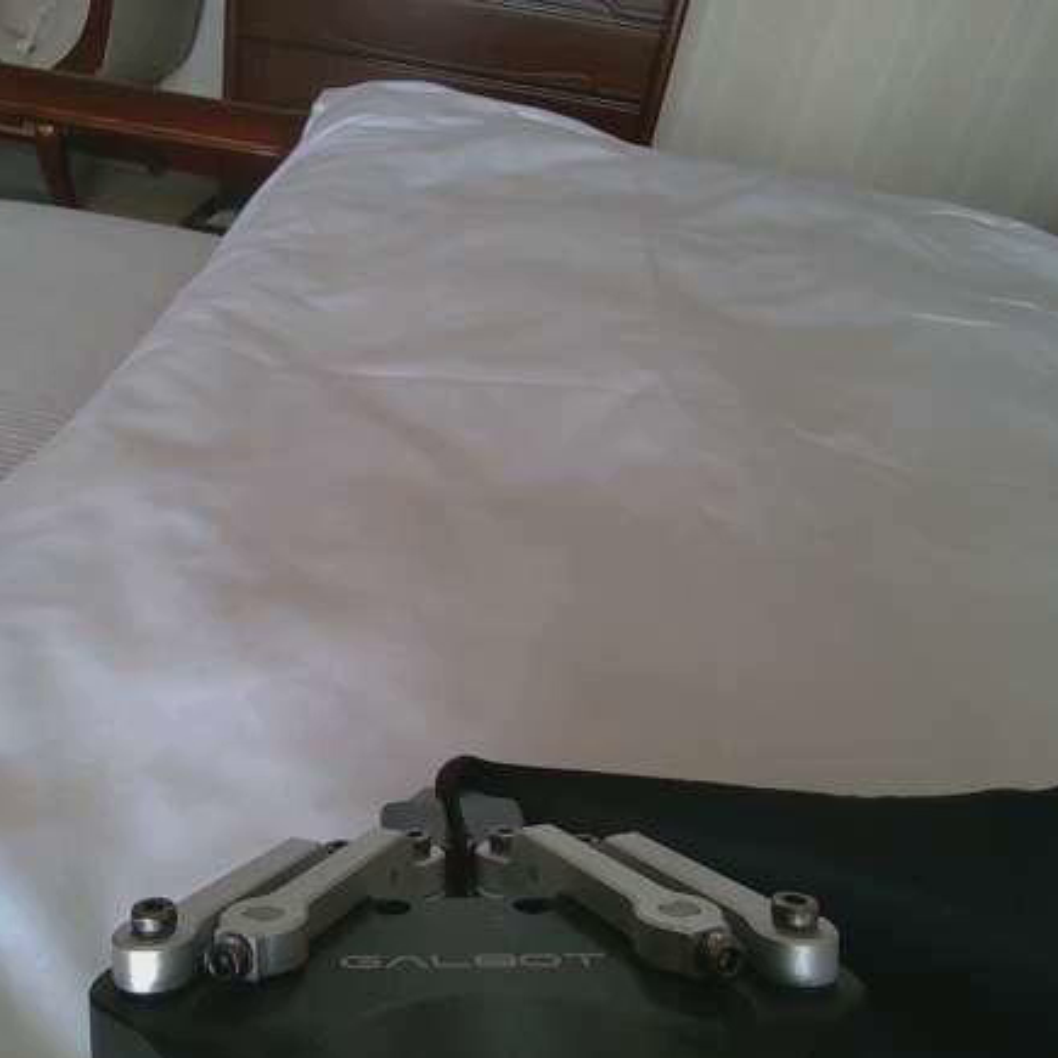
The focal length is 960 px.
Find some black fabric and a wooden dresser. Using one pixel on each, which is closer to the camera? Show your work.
Black fabric: at (1000, 918), depth ≈ 24.8 cm
Wooden dresser: at (584, 59), depth ≈ 233.2 cm
Compare the depths: 24.8 < 233.2
Closer: black fabric
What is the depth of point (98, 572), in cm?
33.1
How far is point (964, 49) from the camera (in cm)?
258.7
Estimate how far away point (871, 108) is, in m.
2.69
